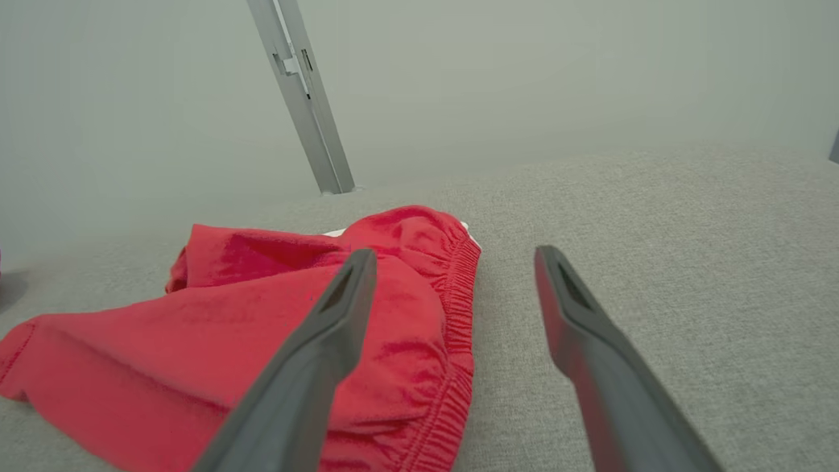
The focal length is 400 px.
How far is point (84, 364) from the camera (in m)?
0.240
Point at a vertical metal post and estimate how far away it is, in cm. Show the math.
Position in the image: (303, 83)
Edges: (274, 70), (314, 55)
Size in pixels = √((314 − 274)² + (70 − 55)²) = 43 px
Physical size ≈ 7.6 cm
Distance from the camera = focal length × physical size / size in pixels = 400 × 7.6 / 43 = 70.7 cm
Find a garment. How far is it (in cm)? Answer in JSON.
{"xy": [135, 373], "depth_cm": 22.3}
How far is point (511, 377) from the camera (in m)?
0.215
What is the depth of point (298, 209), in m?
0.449
